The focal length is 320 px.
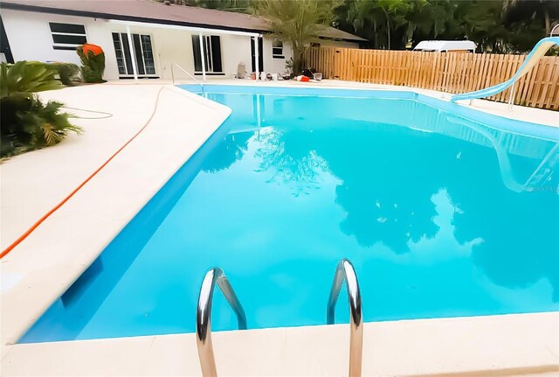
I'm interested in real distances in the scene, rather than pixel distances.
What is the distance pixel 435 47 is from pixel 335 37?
6.33 meters

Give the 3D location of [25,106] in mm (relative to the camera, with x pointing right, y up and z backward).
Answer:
(-4133, 1337, -5262)

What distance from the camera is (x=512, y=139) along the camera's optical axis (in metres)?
7.22

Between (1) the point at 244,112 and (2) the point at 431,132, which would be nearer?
(2) the point at 431,132

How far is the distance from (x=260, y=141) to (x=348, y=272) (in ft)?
20.5

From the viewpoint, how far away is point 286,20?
16281 millimetres

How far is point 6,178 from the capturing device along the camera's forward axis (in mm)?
4184

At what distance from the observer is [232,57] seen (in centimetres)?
1806

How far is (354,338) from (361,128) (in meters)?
7.56

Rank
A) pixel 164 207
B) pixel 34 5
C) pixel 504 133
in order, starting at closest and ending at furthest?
pixel 164 207, pixel 504 133, pixel 34 5

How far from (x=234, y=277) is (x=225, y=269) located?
15 cm

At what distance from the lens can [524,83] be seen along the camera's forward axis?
373 inches

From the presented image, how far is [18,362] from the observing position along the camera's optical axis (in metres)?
1.75

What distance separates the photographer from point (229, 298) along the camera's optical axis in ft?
6.17

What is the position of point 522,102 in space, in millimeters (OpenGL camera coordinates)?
(7300, 2569, -9695)

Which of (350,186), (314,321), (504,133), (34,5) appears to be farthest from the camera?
(34,5)

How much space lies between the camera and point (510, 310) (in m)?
2.62

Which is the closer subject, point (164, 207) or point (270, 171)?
point (164, 207)

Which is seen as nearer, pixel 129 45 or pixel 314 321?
pixel 314 321

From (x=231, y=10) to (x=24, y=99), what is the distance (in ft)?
97.3

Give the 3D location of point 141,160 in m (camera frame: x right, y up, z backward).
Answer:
(-2.08, 0.42, -4.89)

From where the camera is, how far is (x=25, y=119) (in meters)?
5.19

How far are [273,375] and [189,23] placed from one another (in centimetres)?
1704
